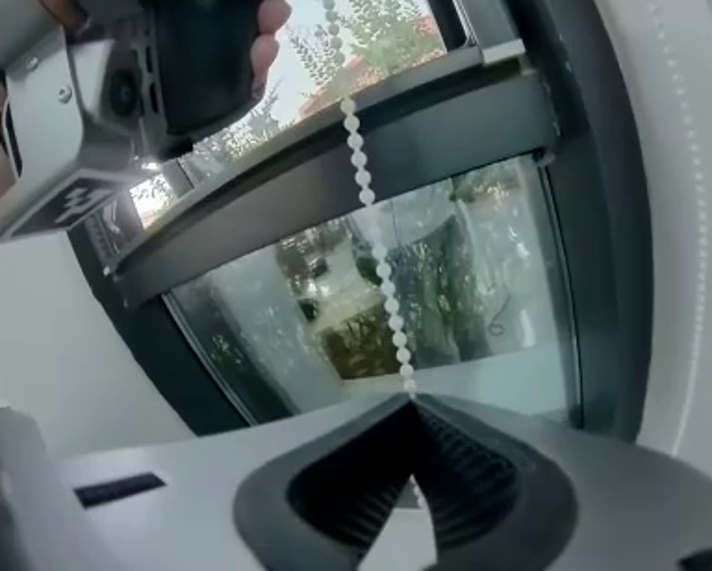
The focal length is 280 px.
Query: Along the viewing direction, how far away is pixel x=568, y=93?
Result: around 5.0in
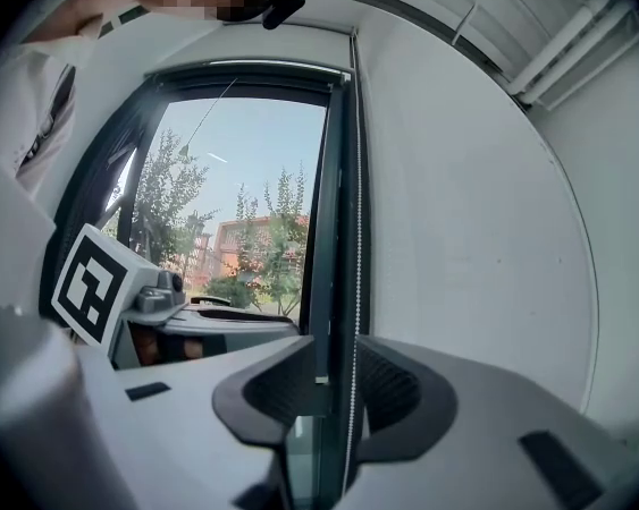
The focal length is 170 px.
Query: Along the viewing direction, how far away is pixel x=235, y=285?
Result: around 18.4in
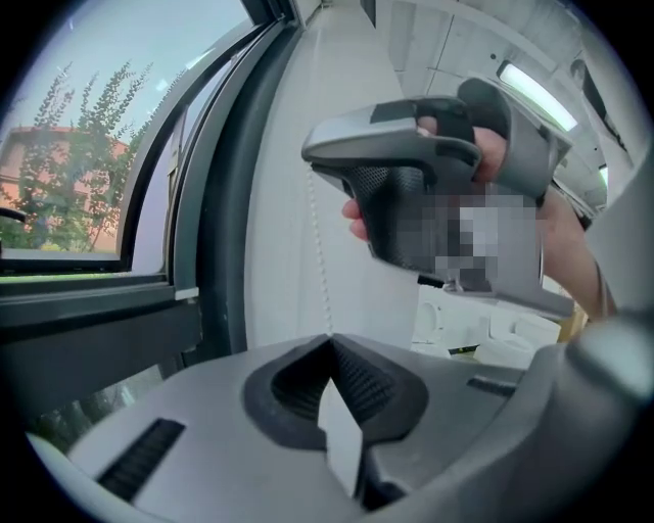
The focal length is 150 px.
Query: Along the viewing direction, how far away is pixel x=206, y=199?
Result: around 6.6in
